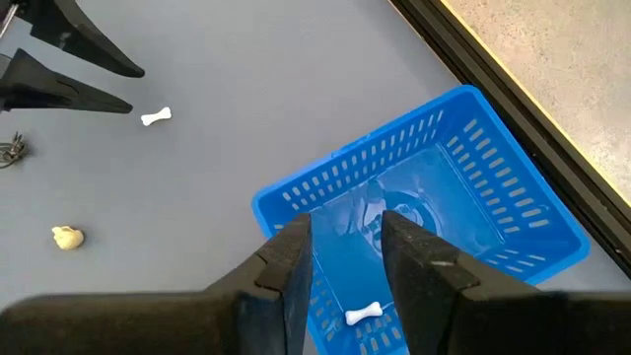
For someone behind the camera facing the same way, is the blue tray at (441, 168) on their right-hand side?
yes
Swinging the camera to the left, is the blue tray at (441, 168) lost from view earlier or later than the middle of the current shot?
earlier
